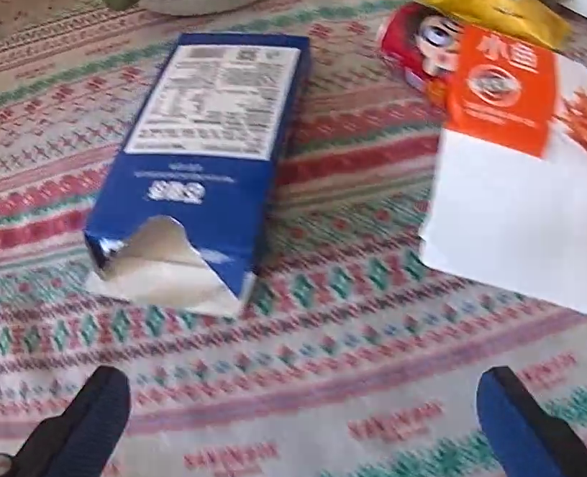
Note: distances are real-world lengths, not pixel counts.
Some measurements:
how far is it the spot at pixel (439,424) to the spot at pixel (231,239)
115 millimeters
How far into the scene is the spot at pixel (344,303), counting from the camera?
192 millimeters
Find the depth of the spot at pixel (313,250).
207 millimeters
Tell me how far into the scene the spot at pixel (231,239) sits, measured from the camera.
181 millimeters
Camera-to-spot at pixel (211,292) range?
195 millimeters
